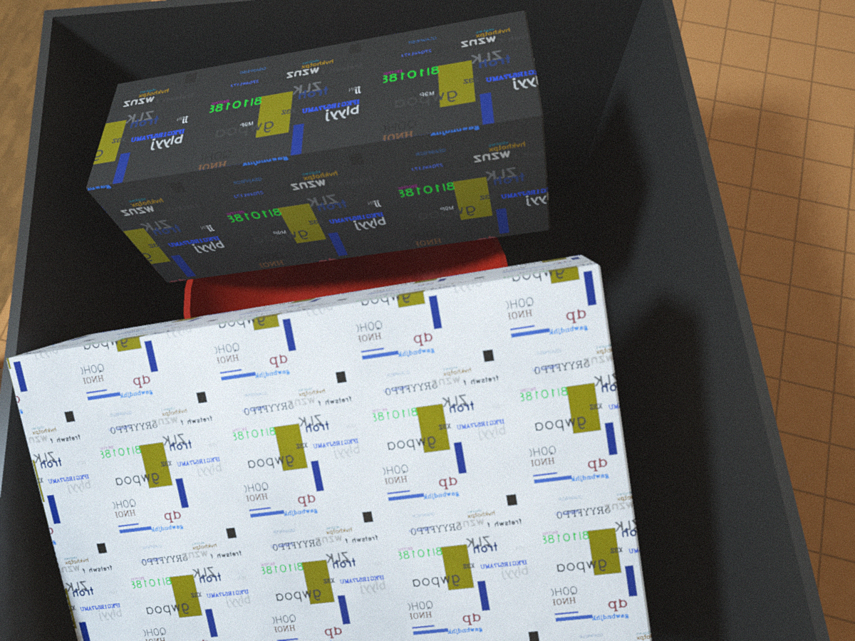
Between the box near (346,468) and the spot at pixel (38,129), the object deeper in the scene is the spot at pixel (38,129).
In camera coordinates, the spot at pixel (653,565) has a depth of 42.9 centimeters.
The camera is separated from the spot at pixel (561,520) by 25.7 centimeters.
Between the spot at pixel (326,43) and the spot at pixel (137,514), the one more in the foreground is the spot at pixel (137,514).
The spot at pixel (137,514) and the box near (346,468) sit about 8.6 centimeters from each other.
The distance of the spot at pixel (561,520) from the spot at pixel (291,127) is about 19.3 centimeters.
